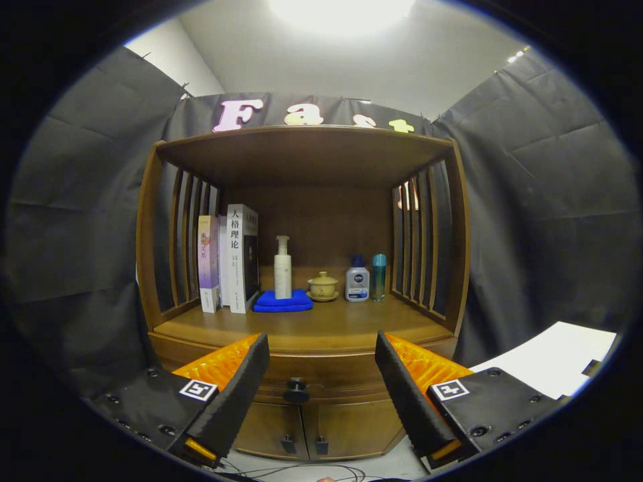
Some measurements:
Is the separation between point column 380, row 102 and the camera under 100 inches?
yes
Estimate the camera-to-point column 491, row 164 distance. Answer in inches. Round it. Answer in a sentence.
Point column 491, row 164 appears at a camera distance of 32 inches.
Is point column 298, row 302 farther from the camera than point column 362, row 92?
no
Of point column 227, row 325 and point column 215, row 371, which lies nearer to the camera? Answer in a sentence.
In the comparison between point column 227, row 325 and point column 215, row 371, the closer to the camera is point column 215, row 371.
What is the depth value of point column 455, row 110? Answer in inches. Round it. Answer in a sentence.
The range from the camera to point column 455, row 110 is 40 inches.
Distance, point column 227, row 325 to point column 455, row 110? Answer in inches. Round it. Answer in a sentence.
The straight-line distance between point column 227, row 325 and point column 455, row 110 is 70 inches.
